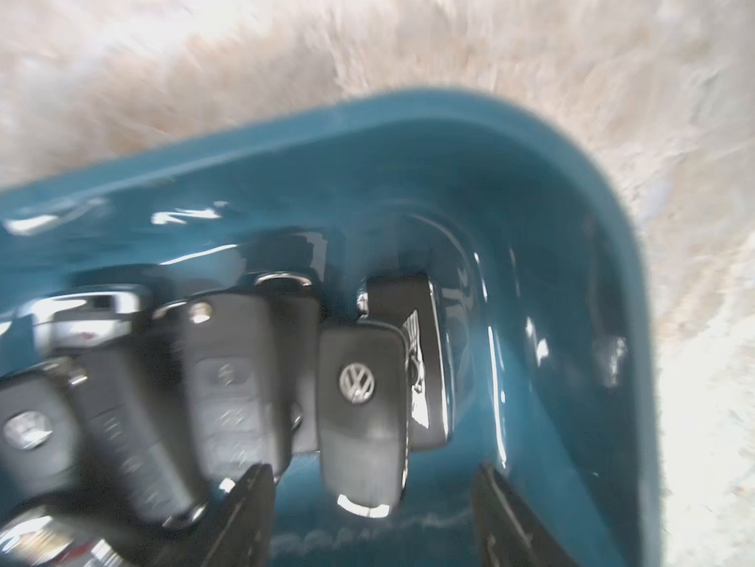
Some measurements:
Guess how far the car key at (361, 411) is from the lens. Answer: 11.6 cm
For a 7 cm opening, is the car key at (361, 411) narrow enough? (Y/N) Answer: Y
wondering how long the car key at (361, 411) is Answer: 6.9 cm
